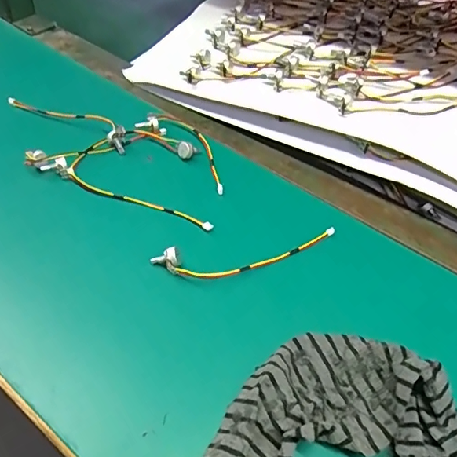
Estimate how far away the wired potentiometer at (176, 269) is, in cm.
39.5
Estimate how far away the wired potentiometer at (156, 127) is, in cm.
49.3
